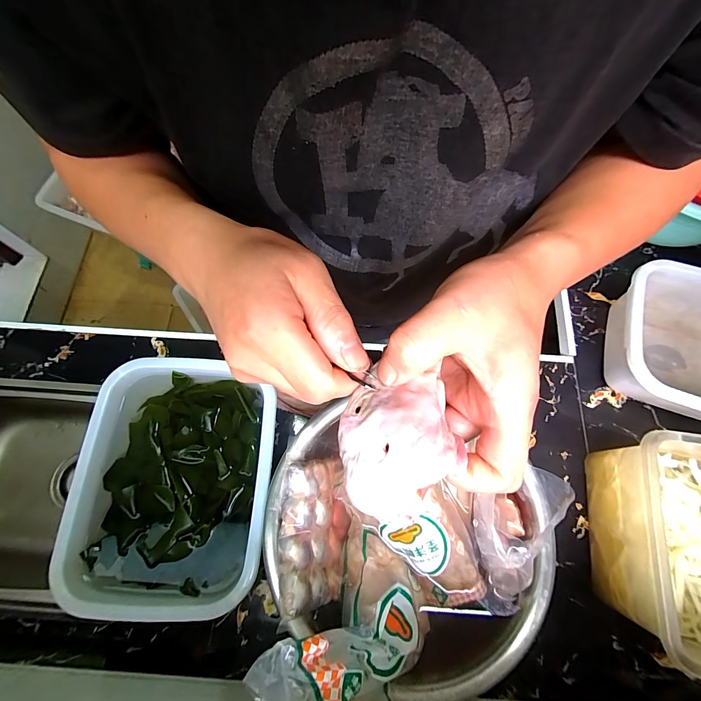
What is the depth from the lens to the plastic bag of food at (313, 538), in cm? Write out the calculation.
Opposite edges: (323, 458), (302, 615)
True size parallel to the image plane: about 21.1 cm
Size in pixels = sqrt((323 - 302)^2 + (615 - 458)^2) = 158 px
Focal length: about 340 px
Depth = focal length * true size / size in pixels = 340 * 21.1 / 158 = 45.4 cm
